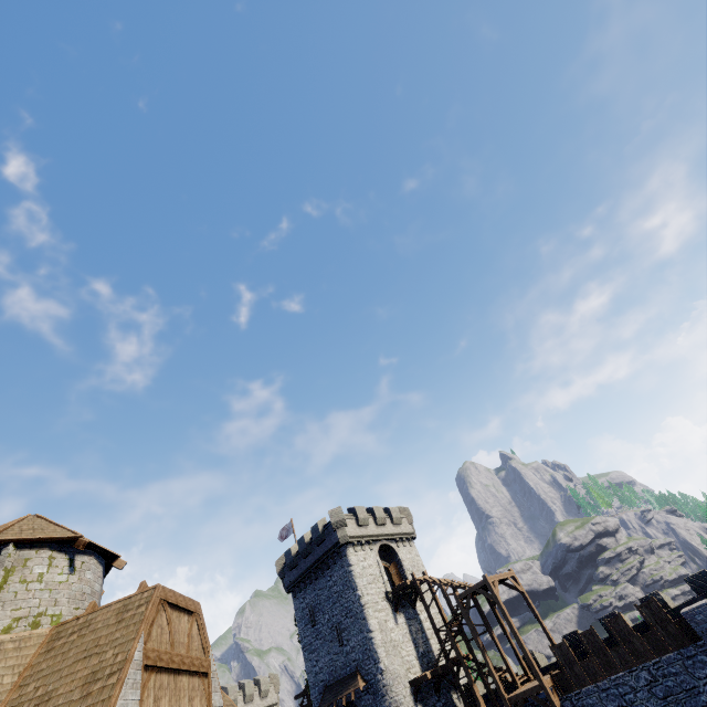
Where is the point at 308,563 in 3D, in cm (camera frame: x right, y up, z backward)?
(-441, -2072, -3481)

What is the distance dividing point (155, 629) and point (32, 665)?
290 centimetres

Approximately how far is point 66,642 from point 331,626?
27.6 metres

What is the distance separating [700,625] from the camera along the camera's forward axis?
1773cm

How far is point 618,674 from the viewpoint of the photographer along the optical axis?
19766 millimetres

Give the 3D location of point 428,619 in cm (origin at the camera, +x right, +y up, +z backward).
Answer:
(677, -2412, -3209)

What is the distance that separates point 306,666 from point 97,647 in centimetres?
3096

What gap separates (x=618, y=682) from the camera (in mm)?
19688

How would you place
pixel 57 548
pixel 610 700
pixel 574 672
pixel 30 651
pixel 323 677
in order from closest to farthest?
pixel 30 651, pixel 57 548, pixel 610 700, pixel 574 672, pixel 323 677

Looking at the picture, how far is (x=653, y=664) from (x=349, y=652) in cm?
2083

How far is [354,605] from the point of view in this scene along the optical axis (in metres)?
30.0

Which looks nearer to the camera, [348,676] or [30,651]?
[30,651]

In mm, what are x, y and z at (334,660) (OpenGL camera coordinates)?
(-1641, -26016, -30000)

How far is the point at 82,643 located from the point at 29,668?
4.02 feet

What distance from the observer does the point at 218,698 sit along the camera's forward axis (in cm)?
1198

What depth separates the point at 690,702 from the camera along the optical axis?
17609 mm

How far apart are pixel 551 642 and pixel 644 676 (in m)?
6.44

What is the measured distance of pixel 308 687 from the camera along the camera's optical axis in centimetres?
3144

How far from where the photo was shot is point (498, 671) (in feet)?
89.5

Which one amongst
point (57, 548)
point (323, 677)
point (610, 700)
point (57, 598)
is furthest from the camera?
point (323, 677)

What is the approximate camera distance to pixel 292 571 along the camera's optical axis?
1431 inches

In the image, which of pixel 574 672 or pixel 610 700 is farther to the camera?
pixel 574 672
